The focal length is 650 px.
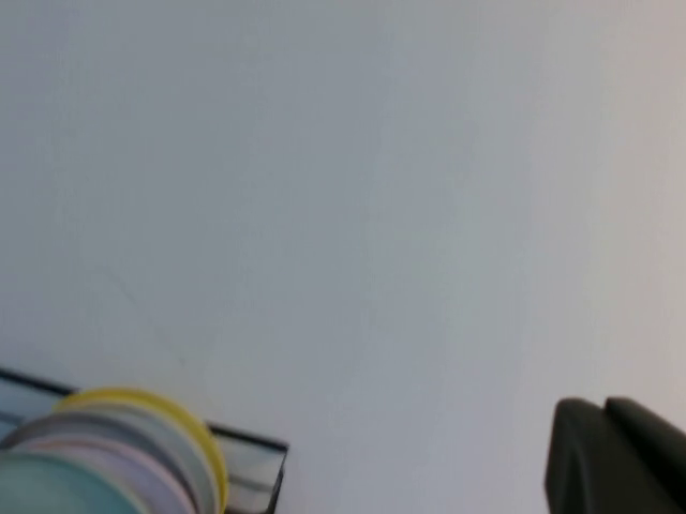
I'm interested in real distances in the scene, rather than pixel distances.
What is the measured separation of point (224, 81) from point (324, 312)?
12.4cm

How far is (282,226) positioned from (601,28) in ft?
0.659

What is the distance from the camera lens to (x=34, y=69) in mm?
314

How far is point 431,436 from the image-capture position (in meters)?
0.331

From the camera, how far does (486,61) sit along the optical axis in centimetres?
34.0

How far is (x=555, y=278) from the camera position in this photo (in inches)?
13.49

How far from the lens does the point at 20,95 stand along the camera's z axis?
314 millimetres

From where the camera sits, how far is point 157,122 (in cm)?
31.6

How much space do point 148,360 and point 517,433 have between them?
19.1 cm

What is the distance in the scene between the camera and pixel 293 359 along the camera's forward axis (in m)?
0.317

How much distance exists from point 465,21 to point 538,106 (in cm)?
5.9

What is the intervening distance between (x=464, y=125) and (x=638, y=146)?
0.316ft

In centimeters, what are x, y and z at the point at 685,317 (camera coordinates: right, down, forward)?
(19.0, 2.9, 35.3)

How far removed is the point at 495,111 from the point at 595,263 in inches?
3.81

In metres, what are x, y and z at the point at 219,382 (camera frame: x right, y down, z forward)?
(-0.056, 0.058, 0.315)

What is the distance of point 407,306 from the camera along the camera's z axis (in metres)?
0.326

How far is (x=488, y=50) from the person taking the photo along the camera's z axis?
34.0 cm

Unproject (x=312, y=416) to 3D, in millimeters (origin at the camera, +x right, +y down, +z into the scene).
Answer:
(-11, 75, 320)
